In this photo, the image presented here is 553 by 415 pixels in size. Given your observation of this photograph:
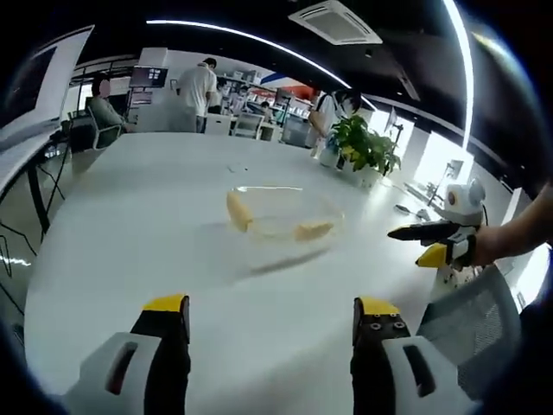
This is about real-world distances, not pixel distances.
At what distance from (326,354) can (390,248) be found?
34.9 centimetres

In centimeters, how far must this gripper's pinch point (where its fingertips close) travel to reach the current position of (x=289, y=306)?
10.0

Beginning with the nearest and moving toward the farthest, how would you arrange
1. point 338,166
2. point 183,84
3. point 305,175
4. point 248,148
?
1. point 305,175
2. point 248,148
3. point 338,166
4. point 183,84

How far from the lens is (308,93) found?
199.80 inches

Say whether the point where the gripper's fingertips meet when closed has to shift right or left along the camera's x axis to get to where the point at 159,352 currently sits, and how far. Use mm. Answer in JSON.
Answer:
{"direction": "left", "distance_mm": 43}

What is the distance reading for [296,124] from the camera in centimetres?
258.6

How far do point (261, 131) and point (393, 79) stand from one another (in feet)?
12.577

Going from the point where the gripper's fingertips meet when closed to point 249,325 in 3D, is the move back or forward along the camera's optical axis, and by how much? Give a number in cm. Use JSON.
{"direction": "forward", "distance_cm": 4.2}

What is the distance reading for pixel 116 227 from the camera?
0.686 ft

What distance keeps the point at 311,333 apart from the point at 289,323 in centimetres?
2.9

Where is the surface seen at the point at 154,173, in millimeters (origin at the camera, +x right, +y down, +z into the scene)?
(-305, -105, 389)

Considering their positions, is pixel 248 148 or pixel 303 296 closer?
pixel 303 296

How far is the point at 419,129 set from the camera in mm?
3931

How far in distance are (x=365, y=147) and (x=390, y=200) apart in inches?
12.97

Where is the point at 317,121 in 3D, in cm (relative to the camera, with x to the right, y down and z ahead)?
(43.7, -91.9, 160.8)

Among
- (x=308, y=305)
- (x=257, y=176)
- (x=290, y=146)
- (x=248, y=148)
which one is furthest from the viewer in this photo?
(x=290, y=146)

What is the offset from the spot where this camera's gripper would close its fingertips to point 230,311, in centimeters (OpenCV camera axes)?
(-4.4, 5.4, 5.0)

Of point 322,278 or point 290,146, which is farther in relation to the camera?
point 290,146

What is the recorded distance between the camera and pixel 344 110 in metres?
1.449

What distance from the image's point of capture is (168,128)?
1055mm

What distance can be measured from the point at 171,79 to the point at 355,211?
3.684m

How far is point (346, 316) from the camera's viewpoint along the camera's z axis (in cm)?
20.2

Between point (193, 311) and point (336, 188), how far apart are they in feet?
2.088

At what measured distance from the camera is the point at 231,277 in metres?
0.217

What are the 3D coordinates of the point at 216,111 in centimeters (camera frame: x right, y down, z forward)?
(-130.1, -234.4, 357.6)

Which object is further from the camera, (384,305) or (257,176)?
(257,176)

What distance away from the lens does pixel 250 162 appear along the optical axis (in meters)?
0.643
